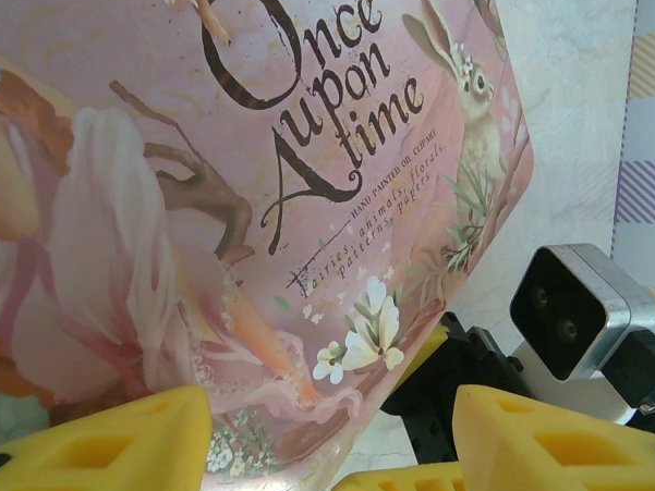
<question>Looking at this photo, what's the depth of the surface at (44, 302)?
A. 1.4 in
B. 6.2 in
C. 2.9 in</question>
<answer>C</answer>
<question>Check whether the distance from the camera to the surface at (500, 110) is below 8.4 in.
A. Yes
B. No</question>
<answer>A</answer>
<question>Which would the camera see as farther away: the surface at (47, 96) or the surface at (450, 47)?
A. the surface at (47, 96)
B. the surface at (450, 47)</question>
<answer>B</answer>
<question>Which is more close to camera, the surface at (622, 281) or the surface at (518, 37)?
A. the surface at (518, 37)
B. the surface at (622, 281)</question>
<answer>B</answer>
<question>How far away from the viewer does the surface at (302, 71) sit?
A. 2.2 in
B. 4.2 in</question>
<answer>B</answer>
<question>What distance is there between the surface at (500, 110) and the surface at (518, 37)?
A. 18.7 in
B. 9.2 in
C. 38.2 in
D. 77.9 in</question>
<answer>B</answer>
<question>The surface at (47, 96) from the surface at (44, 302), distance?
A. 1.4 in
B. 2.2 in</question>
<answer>A</answer>
